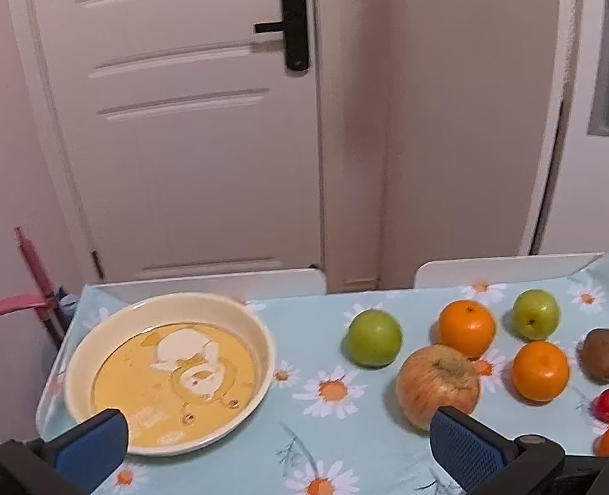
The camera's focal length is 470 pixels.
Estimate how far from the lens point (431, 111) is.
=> approximately 0.933 m
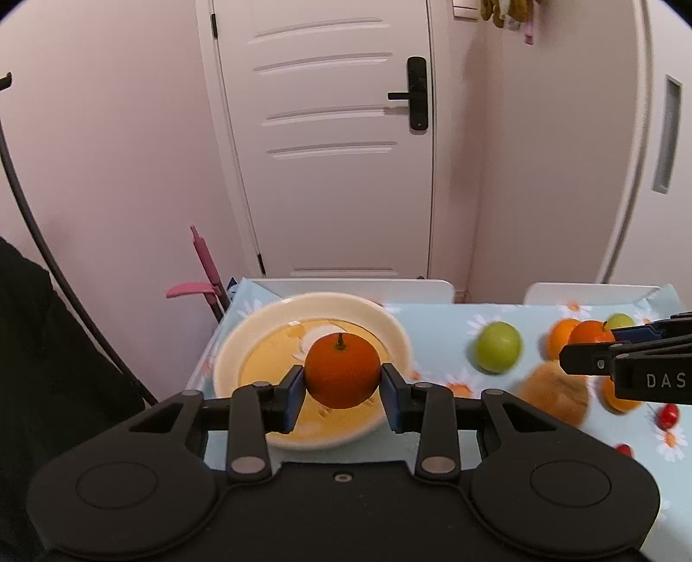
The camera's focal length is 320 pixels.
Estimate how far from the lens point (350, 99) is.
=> approximately 0.978 m
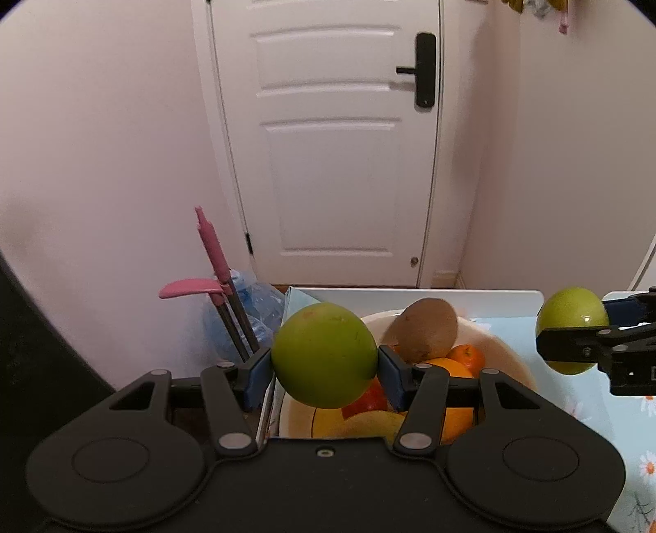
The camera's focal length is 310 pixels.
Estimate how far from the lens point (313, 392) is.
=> approximately 0.129 m
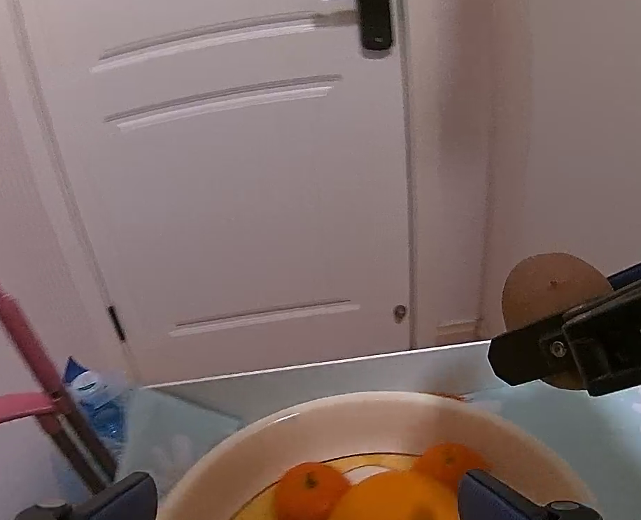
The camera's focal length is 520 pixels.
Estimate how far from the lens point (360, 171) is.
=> approximately 1.145 m
